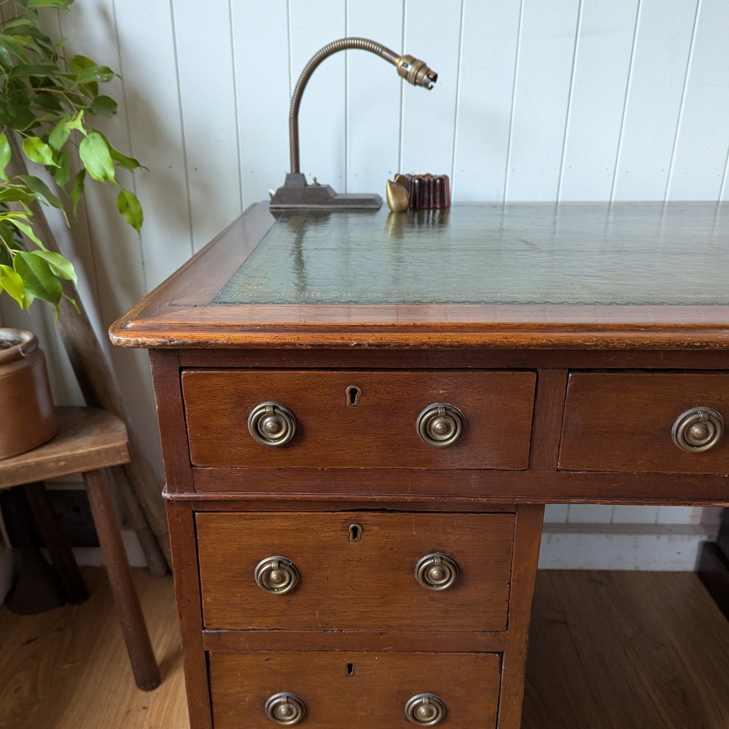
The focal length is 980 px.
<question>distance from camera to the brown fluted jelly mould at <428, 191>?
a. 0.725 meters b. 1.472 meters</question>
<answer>b</answer>
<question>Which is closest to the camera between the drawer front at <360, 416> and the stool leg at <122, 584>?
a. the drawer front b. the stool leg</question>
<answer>a</answer>
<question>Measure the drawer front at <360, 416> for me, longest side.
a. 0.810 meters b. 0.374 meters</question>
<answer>b</answer>
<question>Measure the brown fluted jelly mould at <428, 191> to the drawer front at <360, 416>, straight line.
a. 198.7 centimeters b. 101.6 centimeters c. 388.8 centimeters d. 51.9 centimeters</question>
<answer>d</answer>
